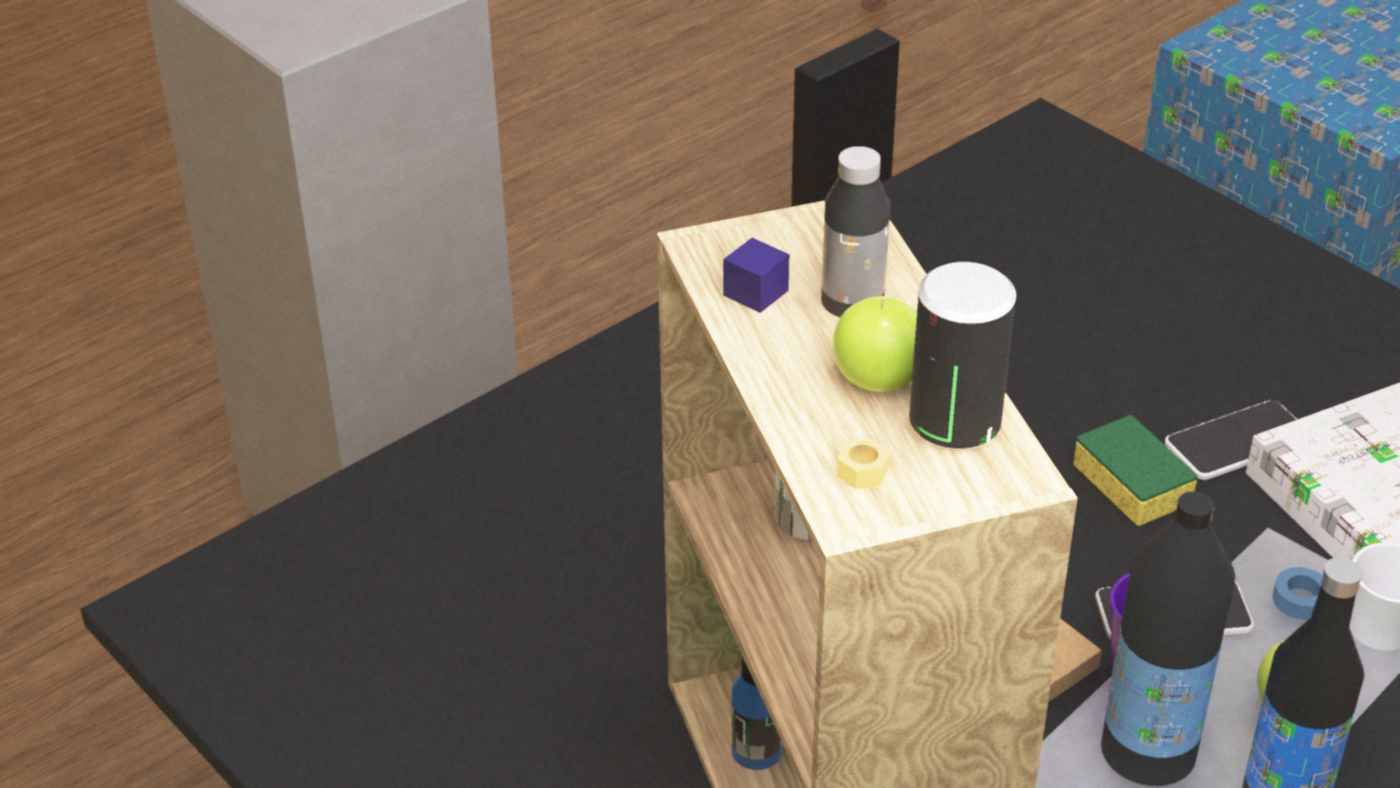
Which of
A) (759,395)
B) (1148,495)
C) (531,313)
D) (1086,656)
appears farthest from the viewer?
(531,313)

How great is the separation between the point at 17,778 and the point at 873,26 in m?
2.41

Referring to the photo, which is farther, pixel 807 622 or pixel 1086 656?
pixel 1086 656

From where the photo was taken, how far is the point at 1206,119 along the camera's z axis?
316.2 cm

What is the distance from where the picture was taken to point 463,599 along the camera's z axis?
214.5 cm

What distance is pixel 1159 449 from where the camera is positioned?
225.1 centimetres

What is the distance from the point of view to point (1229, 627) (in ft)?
6.87

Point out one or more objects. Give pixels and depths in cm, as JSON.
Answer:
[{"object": "can", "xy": [961, 355], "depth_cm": 145.2}, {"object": "bottle", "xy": [855, 233], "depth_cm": 157.6}]

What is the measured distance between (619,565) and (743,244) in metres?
0.62

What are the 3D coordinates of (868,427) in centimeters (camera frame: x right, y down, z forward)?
(12.0, 2.4, 153.2)

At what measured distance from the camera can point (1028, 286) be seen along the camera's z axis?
2.54m

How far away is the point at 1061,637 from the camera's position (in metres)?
2.06

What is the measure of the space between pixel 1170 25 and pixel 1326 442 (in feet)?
8.01

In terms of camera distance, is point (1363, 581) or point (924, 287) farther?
point (1363, 581)

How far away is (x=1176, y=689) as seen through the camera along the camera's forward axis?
6.138 ft

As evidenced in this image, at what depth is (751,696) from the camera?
6.254 ft

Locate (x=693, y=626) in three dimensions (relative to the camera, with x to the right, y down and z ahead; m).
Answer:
(-0.006, 0.217, 2.002)

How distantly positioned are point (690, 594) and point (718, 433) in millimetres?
191
